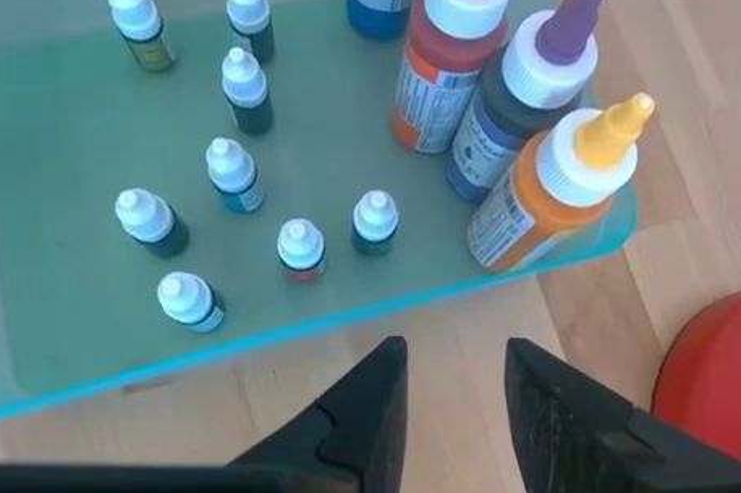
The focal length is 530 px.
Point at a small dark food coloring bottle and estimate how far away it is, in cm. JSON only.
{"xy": [190, 303], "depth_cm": 18.6}
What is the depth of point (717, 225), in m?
0.267
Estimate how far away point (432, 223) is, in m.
0.247
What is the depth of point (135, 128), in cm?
24.0
